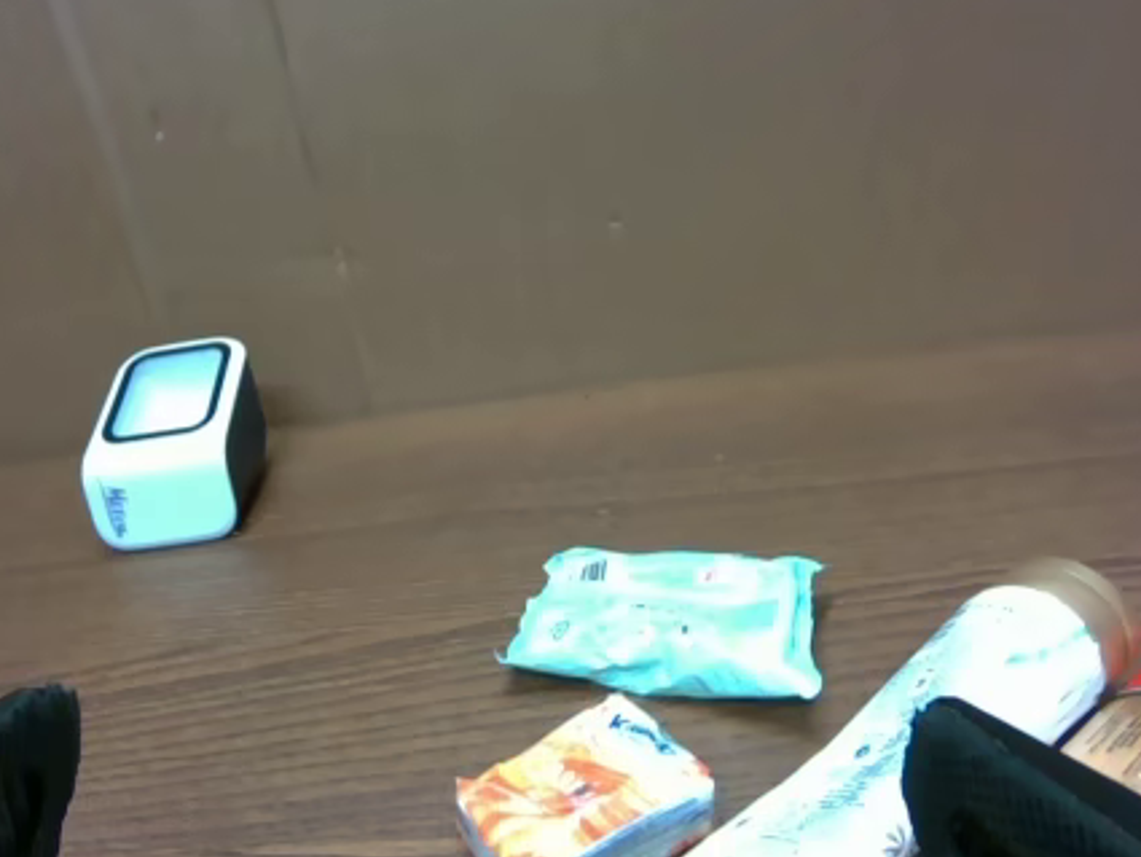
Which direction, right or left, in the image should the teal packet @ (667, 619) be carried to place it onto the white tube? right
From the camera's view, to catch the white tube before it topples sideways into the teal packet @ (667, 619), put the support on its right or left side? left
